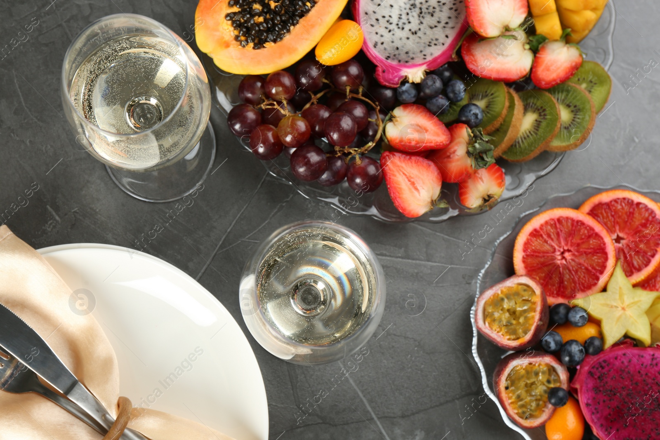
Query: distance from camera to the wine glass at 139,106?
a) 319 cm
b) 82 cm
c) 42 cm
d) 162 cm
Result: c) 42 cm
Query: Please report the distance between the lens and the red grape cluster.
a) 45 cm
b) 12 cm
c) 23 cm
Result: a) 45 cm
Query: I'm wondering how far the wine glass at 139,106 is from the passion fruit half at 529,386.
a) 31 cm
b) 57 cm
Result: a) 31 cm
